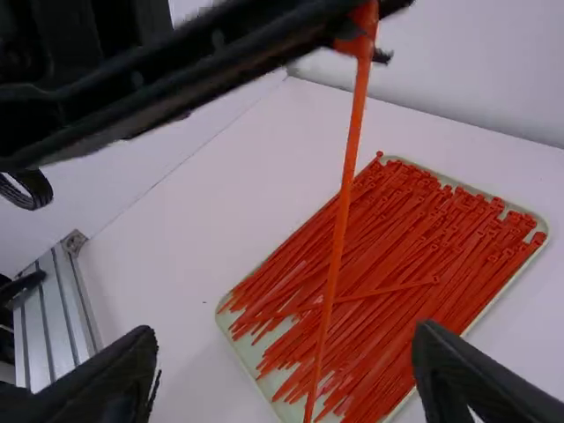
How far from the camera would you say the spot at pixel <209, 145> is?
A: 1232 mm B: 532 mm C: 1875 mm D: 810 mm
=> D
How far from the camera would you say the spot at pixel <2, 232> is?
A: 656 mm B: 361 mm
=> A
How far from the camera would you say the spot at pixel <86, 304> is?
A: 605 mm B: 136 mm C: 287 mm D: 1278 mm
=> A
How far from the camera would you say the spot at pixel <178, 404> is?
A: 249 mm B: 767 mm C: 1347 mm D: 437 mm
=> D
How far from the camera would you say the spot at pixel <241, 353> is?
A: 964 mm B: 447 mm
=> B
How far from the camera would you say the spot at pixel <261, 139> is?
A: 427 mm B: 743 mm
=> B
